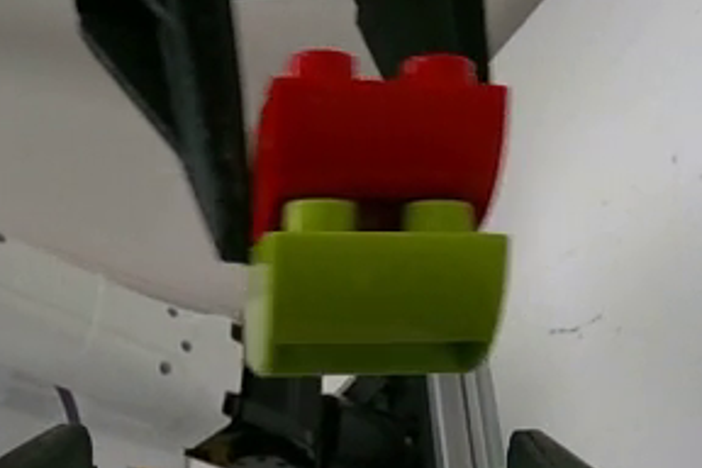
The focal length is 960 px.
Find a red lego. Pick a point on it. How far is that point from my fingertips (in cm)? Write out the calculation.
Where the fingertips would meet: pixel (295, 445), depth ≈ 14.9 cm
Red lego: pixel (418, 135), depth ≈ 12.2 cm
Forward = object depth − fingertip depth = 12.2 − 14.9 = -2.7 cm
Right of the fingertips ≈ 1.7 cm
Down from the fingertips ≈ -4.3 cm
Straight-line distance = √(forward² + right² + down²) = √((-2.7)² + 1.7² + (-4.3)²) = 5.4 cm
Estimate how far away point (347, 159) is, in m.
0.12
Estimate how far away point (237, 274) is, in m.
0.90
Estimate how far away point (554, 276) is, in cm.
56.0
